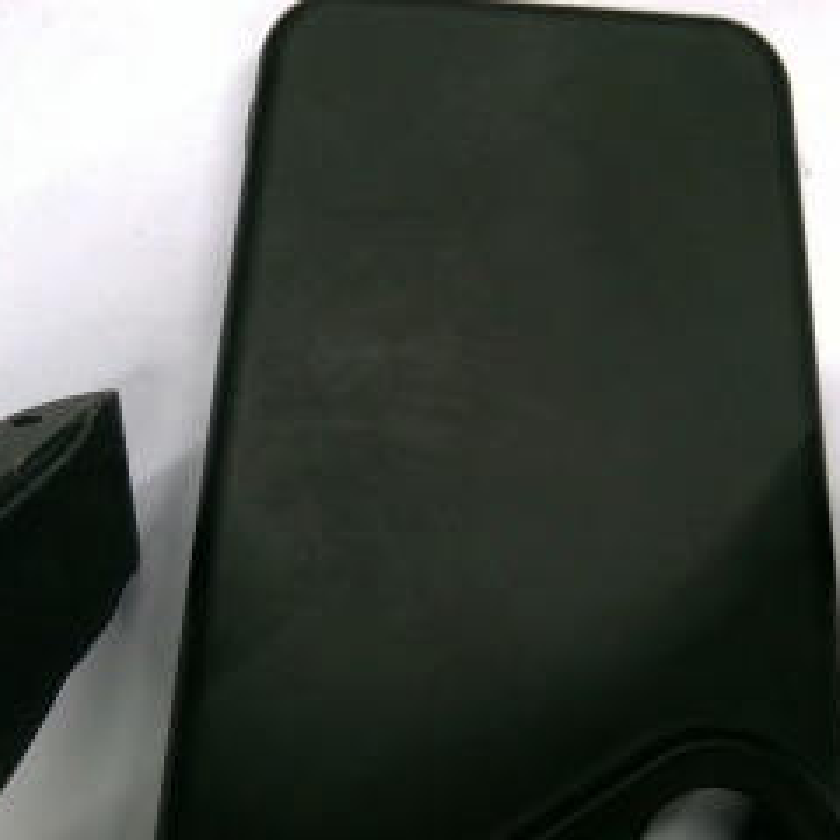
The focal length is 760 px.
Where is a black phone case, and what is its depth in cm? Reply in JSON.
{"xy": [512, 621], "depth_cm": 8.8}
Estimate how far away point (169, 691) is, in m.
0.095
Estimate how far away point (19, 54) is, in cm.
11.8
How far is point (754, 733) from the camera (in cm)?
8.6
